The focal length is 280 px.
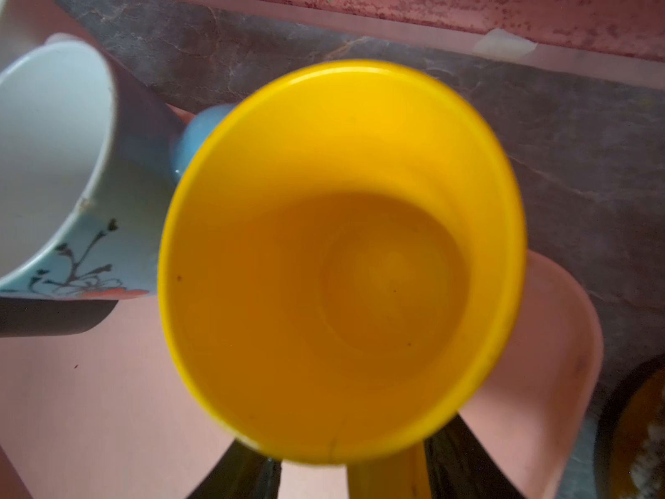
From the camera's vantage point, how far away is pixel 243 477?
6.4 cm

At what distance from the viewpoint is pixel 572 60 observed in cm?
15.8

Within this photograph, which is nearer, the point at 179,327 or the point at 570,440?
the point at 179,327

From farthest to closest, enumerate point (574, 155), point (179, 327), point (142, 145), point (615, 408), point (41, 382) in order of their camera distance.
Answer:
point (41, 382) > point (574, 155) > point (615, 408) > point (142, 145) > point (179, 327)

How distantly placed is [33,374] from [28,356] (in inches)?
0.58

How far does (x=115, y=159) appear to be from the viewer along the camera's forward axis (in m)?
0.081

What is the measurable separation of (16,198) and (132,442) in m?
0.143

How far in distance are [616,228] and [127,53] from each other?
407 millimetres

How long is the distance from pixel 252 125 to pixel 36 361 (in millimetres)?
271

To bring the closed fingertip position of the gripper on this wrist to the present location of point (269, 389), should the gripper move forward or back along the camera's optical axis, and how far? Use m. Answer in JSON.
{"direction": "back", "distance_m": 0.027}

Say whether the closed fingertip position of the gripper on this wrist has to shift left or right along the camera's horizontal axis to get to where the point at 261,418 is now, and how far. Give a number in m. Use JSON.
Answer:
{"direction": "left", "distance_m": 0.019}

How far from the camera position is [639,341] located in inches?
4.49

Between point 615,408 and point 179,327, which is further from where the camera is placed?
point 615,408

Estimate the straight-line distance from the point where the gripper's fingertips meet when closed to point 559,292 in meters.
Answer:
0.103

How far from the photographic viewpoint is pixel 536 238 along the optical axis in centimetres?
13.4

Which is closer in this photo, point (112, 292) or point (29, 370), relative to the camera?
point (112, 292)

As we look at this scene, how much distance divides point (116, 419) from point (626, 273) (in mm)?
292

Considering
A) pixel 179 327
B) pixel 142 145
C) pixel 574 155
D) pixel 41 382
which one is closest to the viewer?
pixel 179 327

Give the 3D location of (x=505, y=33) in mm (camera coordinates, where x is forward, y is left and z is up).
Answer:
(175, -115, 133)

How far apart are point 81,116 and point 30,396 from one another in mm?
210

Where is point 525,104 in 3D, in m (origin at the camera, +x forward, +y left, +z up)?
(0.149, -0.109, 0.076)

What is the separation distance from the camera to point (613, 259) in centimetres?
12.2

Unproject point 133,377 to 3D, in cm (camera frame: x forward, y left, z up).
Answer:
(19.1, 12.8, -7.7)

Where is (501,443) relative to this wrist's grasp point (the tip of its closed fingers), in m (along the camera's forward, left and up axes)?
(0.025, -0.070, -0.031)

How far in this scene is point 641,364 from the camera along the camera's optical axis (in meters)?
0.112

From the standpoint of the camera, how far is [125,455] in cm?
18.0

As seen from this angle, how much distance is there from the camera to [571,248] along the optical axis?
12.9cm
